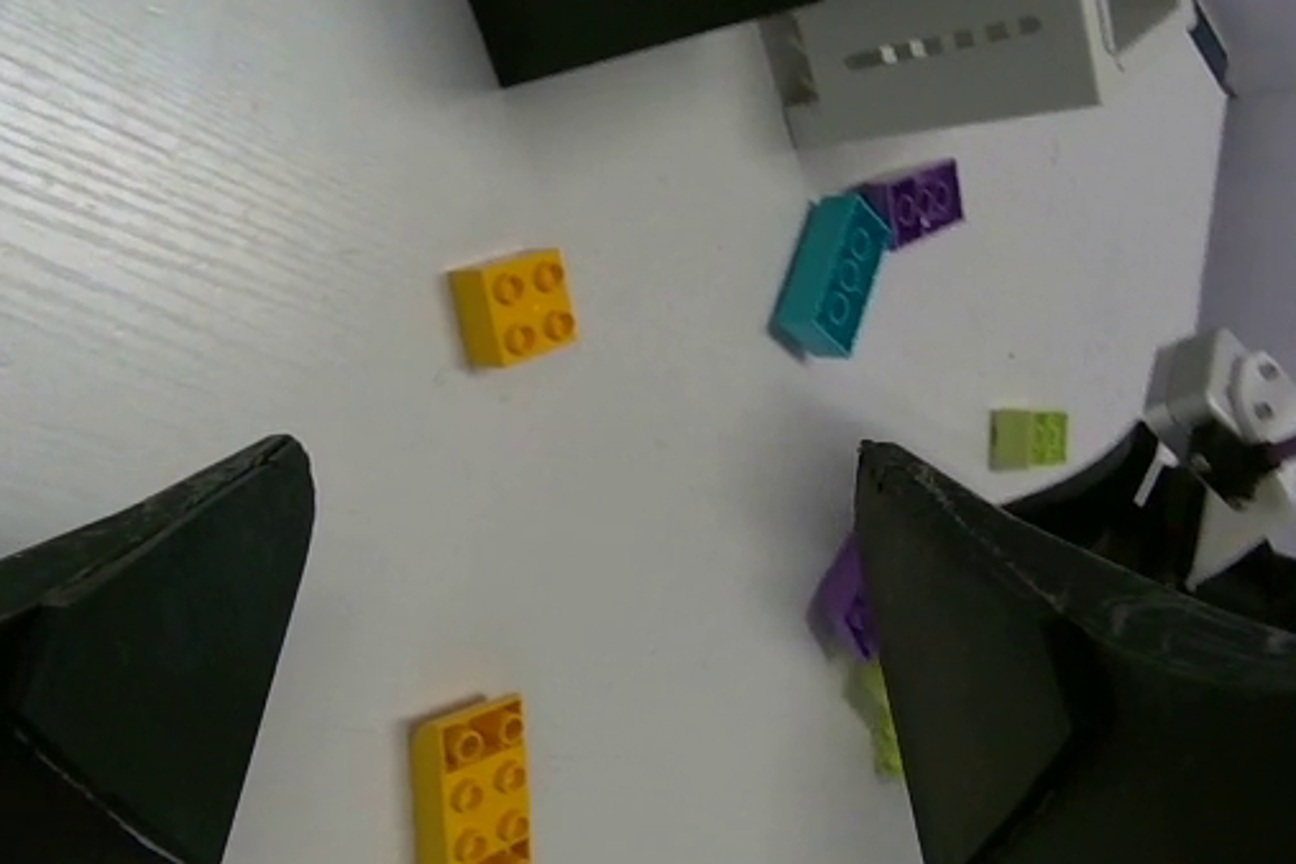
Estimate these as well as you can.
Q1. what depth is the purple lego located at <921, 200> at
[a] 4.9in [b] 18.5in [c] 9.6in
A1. b

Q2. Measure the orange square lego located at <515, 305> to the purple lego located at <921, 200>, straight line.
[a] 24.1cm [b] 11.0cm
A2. a

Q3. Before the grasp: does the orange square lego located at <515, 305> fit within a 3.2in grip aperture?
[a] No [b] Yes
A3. b

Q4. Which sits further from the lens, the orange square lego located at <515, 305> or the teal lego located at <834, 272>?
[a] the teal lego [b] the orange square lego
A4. a

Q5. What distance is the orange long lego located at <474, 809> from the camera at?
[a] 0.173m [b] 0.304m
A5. b

